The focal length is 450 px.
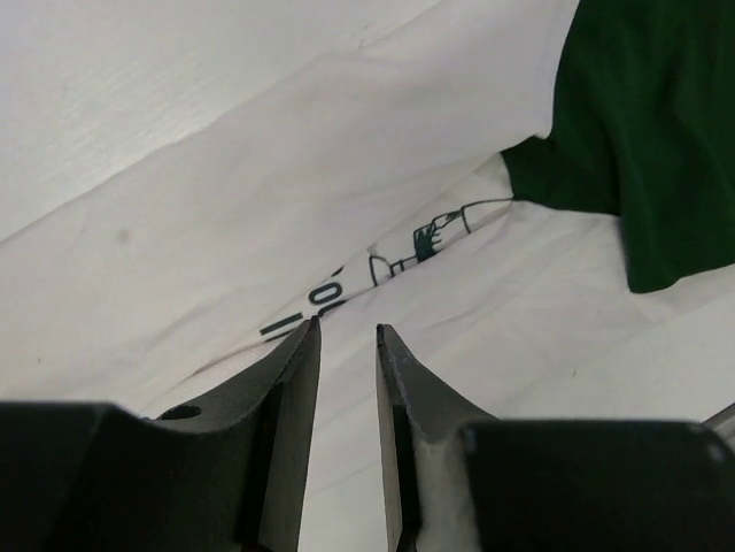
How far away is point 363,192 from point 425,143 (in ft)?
0.160

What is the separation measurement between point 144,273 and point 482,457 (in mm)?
286

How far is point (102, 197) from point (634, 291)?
0.351m

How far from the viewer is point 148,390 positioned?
0.296m

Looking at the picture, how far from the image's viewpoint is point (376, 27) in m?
0.262

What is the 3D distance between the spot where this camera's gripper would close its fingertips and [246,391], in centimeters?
6.5

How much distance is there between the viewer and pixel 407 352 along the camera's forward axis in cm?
11.4

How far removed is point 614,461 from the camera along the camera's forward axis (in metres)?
0.032

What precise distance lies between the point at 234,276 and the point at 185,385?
8.3 centimetres

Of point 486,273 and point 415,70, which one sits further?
point 486,273

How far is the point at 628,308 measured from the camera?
32.5 cm

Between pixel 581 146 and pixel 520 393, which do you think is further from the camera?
pixel 520 393

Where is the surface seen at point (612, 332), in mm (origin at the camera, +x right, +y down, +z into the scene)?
(182, 40, 329)

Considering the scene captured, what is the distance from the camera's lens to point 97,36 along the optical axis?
0.243 meters

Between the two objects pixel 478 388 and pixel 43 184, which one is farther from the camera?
pixel 478 388

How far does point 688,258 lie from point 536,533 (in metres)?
0.338

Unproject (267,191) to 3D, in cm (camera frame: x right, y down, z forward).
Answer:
(-6.0, -5.3, 27.5)

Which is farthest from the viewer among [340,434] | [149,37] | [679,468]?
[340,434]

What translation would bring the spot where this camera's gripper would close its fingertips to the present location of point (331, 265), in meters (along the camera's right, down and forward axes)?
(-0.016, -0.027, 0.141)

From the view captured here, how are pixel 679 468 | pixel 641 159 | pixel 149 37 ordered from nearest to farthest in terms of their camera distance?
pixel 679 468 < pixel 149 37 < pixel 641 159

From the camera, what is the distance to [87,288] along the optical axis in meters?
0.275

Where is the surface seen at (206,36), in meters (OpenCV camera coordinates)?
(-0.090, -0.136, 0.251)

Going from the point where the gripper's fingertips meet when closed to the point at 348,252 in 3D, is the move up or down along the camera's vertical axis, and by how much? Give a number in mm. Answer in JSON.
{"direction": "up", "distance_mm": 35}

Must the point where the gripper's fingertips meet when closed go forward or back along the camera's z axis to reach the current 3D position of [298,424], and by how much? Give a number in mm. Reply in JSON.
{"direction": "back", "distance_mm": 48}

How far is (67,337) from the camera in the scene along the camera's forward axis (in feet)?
0.919

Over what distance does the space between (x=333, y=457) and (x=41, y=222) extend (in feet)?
0.798

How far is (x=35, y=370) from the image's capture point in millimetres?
283
